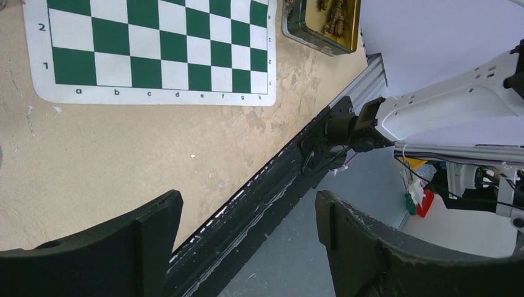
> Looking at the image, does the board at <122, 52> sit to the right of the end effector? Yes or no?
No.
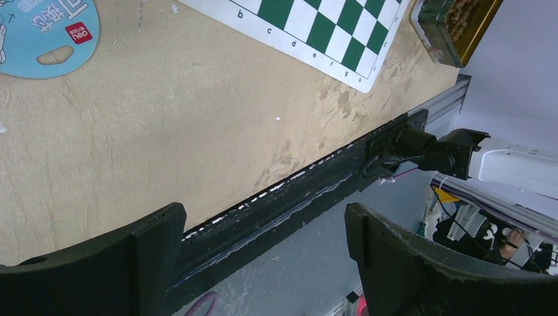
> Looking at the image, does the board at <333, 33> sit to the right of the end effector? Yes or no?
Yes.
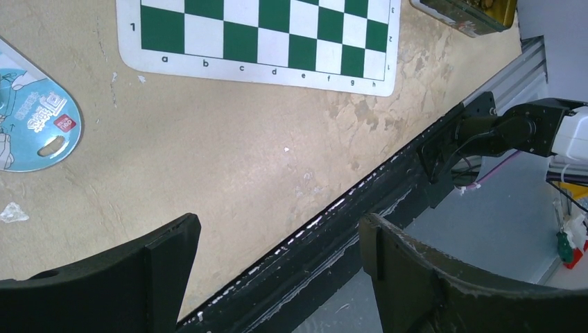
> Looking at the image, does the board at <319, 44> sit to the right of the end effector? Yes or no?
Yes.
